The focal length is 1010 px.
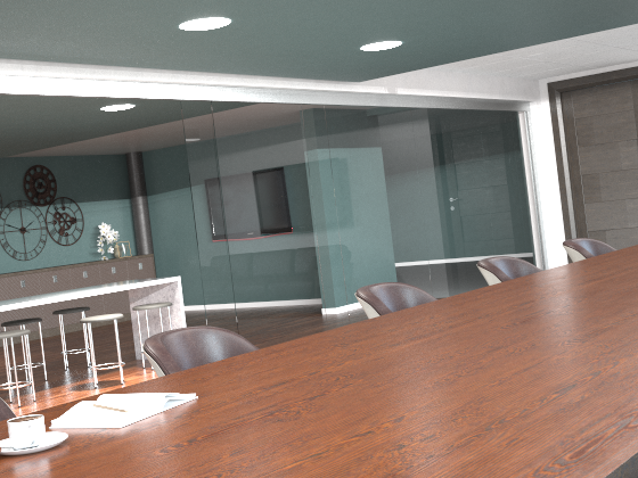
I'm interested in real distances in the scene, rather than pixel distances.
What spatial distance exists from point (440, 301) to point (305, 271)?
338 cm

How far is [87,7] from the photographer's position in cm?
409

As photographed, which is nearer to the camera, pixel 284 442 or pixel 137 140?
pixel 284 442

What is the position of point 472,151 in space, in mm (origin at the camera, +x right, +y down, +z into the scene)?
(1399, -799, 9339)

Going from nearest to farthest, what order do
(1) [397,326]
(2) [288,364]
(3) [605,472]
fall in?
(3) [605,472]
(2) [288,364]
(1) [397,326]

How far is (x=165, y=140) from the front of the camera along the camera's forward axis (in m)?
12.5

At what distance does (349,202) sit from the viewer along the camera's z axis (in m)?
7.60

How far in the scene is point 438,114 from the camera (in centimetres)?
887

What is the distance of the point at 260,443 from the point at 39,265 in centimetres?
1127

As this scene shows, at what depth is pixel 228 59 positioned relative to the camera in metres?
5.84

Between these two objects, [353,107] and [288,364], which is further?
[353,107]

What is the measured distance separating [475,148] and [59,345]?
4.89 metres

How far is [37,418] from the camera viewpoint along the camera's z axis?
1.85 metres

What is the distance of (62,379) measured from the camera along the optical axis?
8.04 metres

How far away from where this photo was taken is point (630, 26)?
25.0ft

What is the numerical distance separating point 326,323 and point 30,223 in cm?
631

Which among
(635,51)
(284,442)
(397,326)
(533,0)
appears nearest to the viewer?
(284,442)

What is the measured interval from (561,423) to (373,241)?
6246 millimetres

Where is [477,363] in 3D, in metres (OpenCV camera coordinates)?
(0.35, 0.27, 2.25)

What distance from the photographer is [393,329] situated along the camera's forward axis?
120 inches

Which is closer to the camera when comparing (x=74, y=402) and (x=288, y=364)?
(x=74, y=402)

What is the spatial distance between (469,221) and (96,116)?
3494 millimetres

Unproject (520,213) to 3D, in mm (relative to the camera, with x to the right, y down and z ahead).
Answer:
(1974, -254, 10071)
